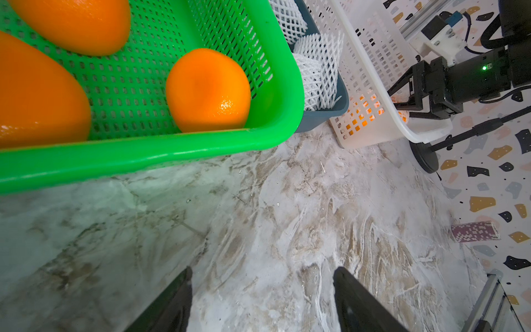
I need the approach-axis distance from the fingertips to the green basket near (220,22). Reply in plain English.
Answer: Estimated 179 millimetres.
Looking at the gripper, is the green basket near (220,22) off to its left or its right? Reply in plain English.
Answer: The green basket near (220,22)? left.
Along the hand's up/down axis, how far is the bare orange near (87,26) from the gripper's pointing line? Reply in plain English.
Answer: Move 116 millimetres up.
How far must you still advance to be level with the bare orange near (87,26)? Reply in plain English.
Answer: About 104 millimetres, forward only.
As the gripper's camera sees it, which way, up or down, to aim at the green basket near (220,22)? Reply in plain English.
Answer: Camera frame says up.
Where does the bare orange near (87,26) sit laterally compared with the fingertips? Reply in plain English.
Answer: Looks like 127 millimetres to the left.
